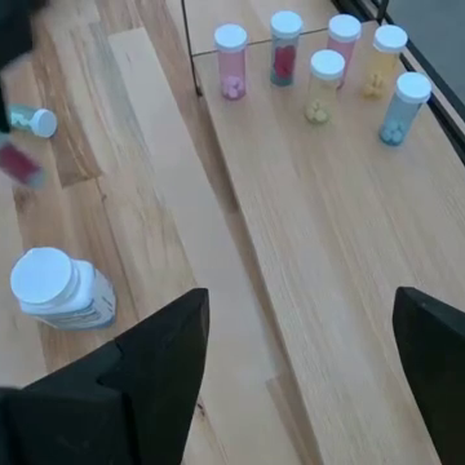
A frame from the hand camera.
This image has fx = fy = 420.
Compute the lateral displacement of the pink bottle seen at 229,36 from the center of the fingertips. Give it in centimetres.
=> Left 4.2 cm.
How long is a straight line from the fingertips to the white-capped bottle seen at 62,289, in centimetres?
=> 21.5 cm.
Straight-line distance, gripper fingertips to the small teal bottle seen at 412,89, in centimetres?
=> 26.2 cm.
How far must you still advance to be level with the pink bottle seen at 229,36, in centimetres?
=> 27.6 cm.
Figure out if the end effector must move up or down in its own image frame to point at the pink bottle seen at 229,36.
=> Up.
